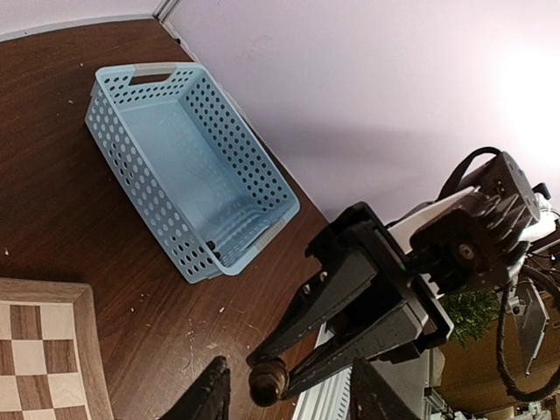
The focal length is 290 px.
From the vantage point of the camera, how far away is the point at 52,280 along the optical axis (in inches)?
8.91

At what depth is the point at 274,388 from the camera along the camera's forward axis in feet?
0.361

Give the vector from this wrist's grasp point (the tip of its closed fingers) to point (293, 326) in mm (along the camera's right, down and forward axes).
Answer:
(1, -3, 38)

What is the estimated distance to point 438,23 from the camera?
1.415 feet

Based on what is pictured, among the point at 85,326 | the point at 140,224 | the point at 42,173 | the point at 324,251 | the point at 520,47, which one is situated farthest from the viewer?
the point at 520,47

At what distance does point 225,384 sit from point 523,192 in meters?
0.212

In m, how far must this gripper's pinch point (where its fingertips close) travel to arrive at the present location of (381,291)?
0.080

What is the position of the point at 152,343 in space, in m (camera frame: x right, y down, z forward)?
(-0.149, 0.137, 0.282)

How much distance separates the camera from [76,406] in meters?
0.175

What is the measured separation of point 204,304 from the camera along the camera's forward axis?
0.358 m

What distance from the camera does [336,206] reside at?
28.84 inches

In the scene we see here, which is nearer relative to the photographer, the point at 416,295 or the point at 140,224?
the point at 416,295

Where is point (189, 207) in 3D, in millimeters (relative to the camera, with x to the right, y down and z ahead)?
(-140, -16, 403)

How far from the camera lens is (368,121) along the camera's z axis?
1.947 ft

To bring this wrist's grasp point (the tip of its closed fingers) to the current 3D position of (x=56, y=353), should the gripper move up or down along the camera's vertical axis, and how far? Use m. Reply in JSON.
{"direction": "down", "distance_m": 0.065}

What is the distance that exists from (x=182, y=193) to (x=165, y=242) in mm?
95

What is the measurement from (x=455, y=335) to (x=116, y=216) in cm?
94.2

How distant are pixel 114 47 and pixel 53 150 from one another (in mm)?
258

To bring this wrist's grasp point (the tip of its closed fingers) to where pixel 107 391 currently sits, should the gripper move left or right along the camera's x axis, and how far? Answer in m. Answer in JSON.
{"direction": "left", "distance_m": 0.180}

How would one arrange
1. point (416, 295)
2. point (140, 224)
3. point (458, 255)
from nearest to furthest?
point (458, 255) < point (416, 295) < point (140, 224)

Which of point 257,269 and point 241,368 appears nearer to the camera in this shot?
point 241,368

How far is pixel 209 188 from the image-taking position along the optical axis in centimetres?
44.6

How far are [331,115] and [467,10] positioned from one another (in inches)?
14.67

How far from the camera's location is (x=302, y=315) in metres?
0.135

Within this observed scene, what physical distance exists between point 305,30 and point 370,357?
1.979 ft

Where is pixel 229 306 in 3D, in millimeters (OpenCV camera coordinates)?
(-80, 120, 385)

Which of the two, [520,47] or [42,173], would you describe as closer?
[42,173]
